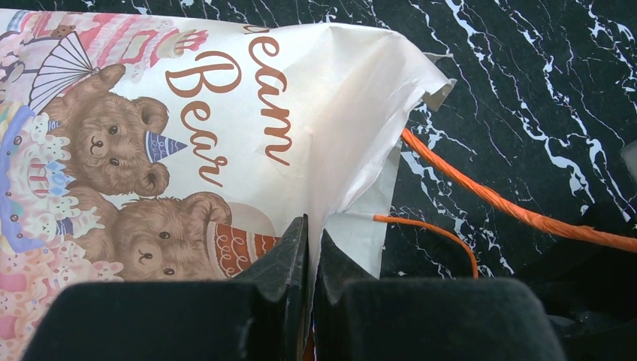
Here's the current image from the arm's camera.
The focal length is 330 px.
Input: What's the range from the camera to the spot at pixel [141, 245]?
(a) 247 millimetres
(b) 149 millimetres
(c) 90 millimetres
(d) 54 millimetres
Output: b
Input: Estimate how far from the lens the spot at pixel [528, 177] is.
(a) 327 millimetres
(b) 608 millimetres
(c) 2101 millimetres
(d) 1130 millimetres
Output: a
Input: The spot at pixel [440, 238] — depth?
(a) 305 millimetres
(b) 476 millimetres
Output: a
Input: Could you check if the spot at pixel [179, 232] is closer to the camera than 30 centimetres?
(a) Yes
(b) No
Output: a
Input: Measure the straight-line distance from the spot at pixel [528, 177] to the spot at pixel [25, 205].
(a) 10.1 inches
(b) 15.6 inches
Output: b
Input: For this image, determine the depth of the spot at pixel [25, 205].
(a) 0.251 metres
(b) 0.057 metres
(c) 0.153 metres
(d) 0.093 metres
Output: c
